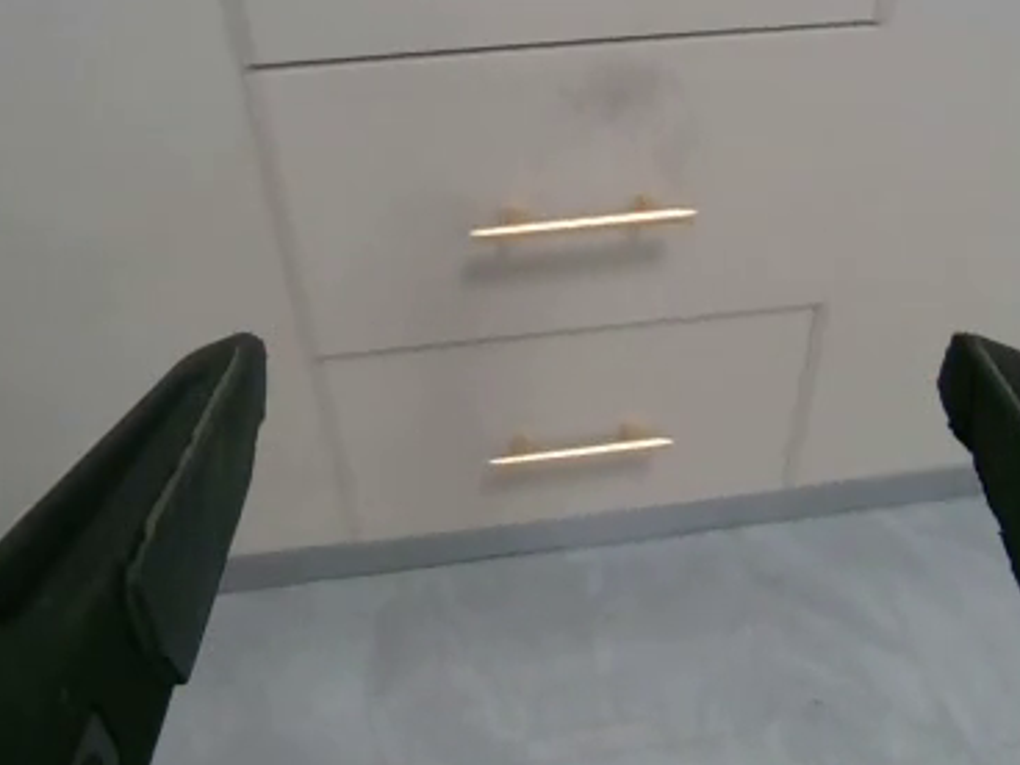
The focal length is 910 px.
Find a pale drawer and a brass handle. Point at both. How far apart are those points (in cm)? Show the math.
Pale drawer: pixel (716, 126), depth: about 62.3 cm
Brass handle: pixel (636, 439), depth: about 81.2 cm
Offset in the image plane: about 23.2 cm
Depth offset = 81.2 - 62.3 = 18.9 cm
Total distance = sqrt(offset in the image plane^2 + depth offset^2) = sqrt(23.2^2 + 18.9^2) = 29.9 cm
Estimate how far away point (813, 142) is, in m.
0.645
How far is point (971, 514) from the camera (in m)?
0.886
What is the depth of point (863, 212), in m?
0.694
